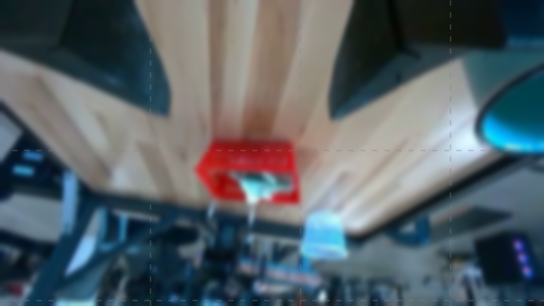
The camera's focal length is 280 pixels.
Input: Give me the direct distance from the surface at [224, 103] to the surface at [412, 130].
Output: 24.9 cm
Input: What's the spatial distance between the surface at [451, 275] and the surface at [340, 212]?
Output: 444.2 cm
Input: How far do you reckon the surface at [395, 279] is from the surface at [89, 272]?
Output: 524.6 cm
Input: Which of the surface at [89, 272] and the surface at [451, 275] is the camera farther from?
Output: the surface at [451, 275]
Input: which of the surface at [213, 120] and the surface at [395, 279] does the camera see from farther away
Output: the surface at [395, 279]
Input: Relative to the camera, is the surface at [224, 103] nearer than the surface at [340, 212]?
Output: yes
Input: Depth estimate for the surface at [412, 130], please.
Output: 36.0 cm
